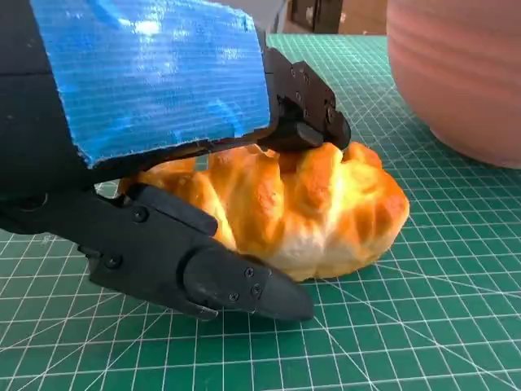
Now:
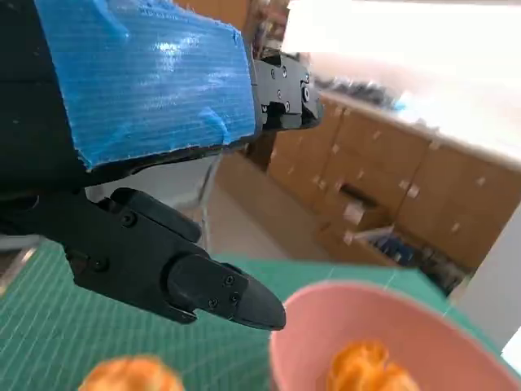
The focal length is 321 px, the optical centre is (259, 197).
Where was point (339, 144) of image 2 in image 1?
out of view
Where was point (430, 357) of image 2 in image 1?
out of view
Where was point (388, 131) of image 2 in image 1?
out of view
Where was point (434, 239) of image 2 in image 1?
out of view
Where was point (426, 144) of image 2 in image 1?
out of view
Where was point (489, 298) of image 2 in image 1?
out of view
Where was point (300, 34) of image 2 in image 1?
out of view
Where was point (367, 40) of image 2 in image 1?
out of view
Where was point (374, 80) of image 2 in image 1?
out of view
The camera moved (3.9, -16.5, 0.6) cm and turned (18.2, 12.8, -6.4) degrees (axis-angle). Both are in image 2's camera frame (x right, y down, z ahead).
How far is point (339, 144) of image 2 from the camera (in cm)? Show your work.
Match in image 1: out of view, so can't triangulate
Depth by eye ≈ 218.7 cm
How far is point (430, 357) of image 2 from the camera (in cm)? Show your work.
Match in image 1: out of view, so can't triangulate
Depth by eye ≈ 28.6 cm
